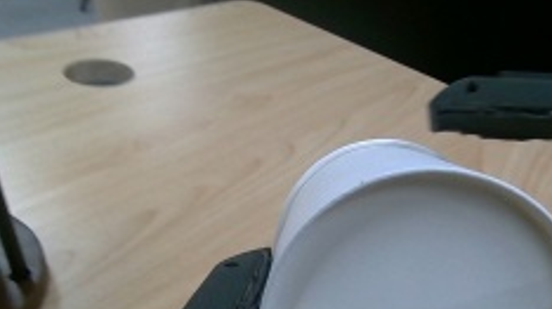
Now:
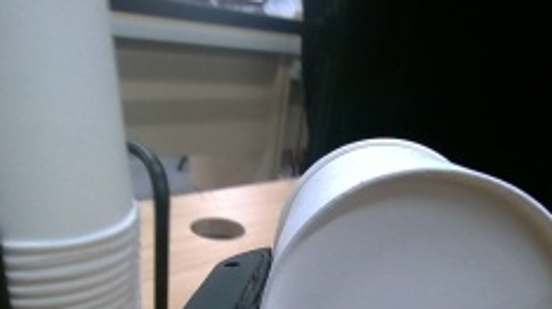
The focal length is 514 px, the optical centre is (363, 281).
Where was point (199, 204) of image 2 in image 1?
[75, 42]
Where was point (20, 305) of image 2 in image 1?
out of view
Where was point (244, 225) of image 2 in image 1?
[133, 67]
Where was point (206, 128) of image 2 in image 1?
out of view
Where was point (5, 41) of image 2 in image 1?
out of view
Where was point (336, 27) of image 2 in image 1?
out of view
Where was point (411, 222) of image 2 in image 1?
moved
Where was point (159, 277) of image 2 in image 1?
out of view
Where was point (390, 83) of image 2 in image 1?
out of view
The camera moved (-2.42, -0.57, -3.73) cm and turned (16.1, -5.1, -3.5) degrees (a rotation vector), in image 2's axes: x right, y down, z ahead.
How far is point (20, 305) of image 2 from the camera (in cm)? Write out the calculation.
Match in image 1: out of view, so can't triangulate
Depth ≈ 18.5 cm
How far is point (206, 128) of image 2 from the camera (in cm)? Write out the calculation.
Match in image 1: out of view, so can't triangulate
Depth ≈ 178.7 cm
